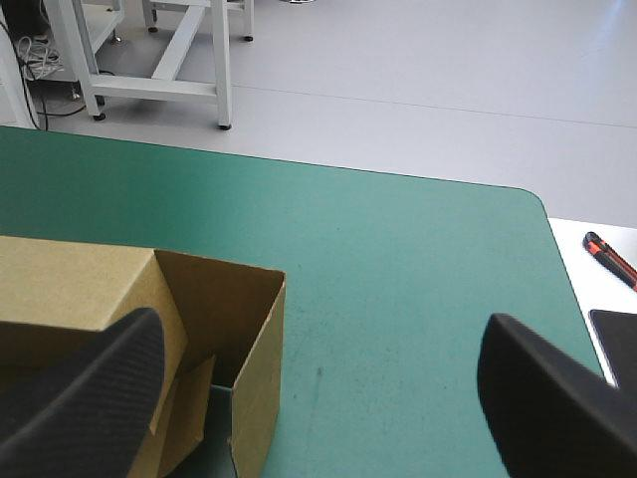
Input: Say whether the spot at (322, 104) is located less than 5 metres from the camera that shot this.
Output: yes
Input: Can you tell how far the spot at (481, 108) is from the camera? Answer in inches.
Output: Approximately 95.0 inches.
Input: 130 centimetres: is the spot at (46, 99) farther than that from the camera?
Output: yes
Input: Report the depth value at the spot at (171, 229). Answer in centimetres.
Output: Estimated at 64.6 centimetres.
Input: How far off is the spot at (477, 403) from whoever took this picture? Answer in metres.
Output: About 0.511 metres from the camera.
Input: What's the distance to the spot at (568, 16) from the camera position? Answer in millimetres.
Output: The depth is 3441 millimetres.
